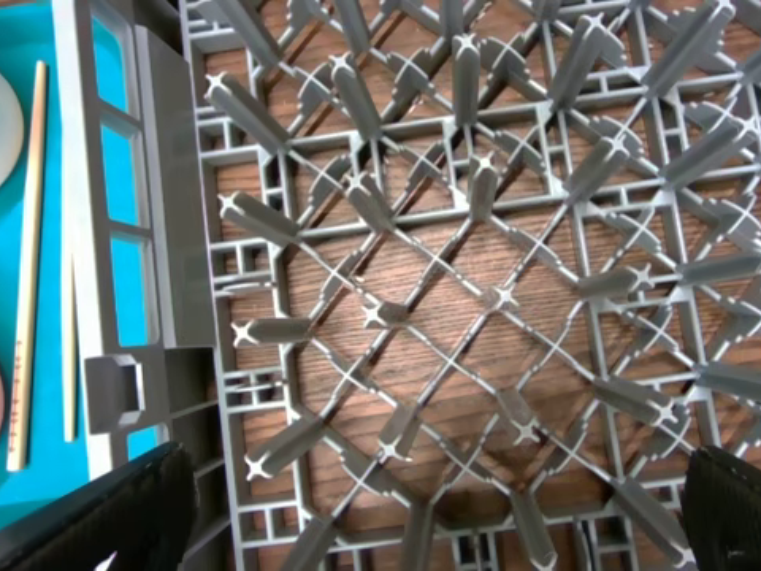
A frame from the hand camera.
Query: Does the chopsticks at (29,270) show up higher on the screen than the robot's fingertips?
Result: yep
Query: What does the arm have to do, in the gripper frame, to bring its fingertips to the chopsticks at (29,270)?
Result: 239 millimetres left, then 45 millimetres down, then 199 millimetres forward
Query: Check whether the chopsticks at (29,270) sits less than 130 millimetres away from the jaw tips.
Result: nope
